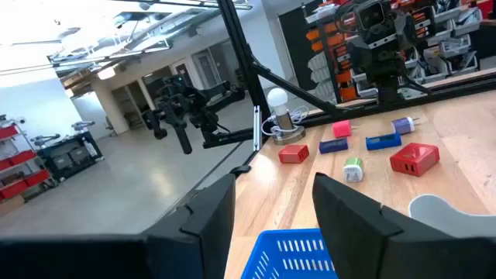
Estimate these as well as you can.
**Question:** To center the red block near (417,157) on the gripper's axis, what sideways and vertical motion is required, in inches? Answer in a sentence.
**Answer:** Aligning the claw with the red block near (417,157) in the tool frame takes 9.6 in right and 4.0 in down.

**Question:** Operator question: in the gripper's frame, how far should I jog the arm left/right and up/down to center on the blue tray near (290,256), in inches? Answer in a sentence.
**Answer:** In the tool frame, pointing the fingers straight at the blue tray near (290,256) calls for a shift of 1.4 in right and 6.7 in down.

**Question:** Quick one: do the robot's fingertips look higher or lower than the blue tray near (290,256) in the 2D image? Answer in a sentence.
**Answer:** In the 2D image, the robot's fingertips appear higher than the blue tray near (290,256).

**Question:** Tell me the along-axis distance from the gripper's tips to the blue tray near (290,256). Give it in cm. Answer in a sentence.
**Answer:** The forward distance from the fingertips along the approach axis to the blue tray near (290,256) is 12.8 cm.

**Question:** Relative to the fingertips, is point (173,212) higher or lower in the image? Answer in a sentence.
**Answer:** In the image, point (173,212) appears lower than the fingertips.

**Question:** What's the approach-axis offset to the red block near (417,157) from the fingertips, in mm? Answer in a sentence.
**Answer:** Only counting the approach direction, the red block near (417,157) is forward of the fingertip plane by 252 mm.

